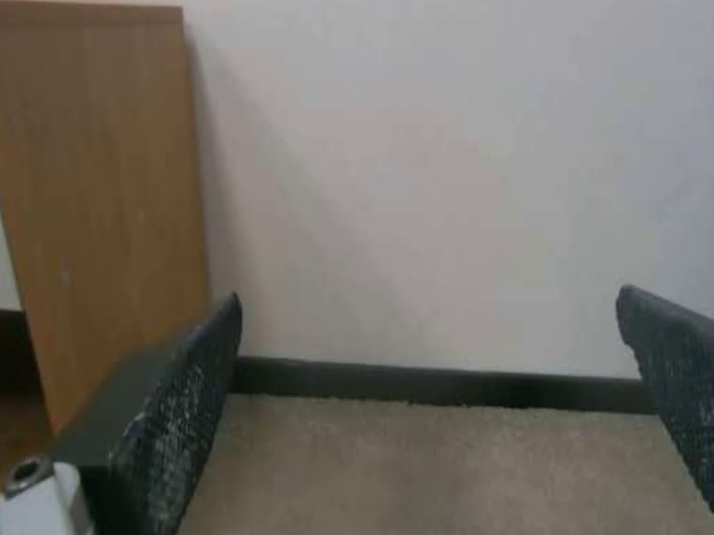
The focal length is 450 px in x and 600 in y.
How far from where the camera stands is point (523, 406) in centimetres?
77.4

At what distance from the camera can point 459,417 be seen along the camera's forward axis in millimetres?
752

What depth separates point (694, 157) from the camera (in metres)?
0.630

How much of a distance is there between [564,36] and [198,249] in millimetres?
555

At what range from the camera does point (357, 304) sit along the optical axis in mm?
729

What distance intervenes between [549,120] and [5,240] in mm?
611

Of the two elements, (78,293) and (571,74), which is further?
(571,74)

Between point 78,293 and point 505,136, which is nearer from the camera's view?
point 78,293

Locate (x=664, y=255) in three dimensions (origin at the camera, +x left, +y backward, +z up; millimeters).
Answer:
(-484, -679, 14)

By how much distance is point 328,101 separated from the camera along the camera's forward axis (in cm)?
63.4

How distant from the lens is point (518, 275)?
702 millimetres

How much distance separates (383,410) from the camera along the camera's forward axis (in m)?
0.756

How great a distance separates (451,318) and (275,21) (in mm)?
416

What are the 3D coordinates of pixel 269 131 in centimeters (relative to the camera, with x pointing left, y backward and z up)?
(12.2, -65.0, 14.2)

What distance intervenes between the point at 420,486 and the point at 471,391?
17.8cm

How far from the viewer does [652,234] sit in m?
0.669

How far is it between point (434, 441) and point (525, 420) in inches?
6.63

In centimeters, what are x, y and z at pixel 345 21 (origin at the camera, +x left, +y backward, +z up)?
(1.4, -60.1, 23.9)

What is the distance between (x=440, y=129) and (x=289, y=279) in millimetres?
286

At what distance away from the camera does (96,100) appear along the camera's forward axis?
434 millimetres

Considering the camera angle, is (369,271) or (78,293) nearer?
(78,293)
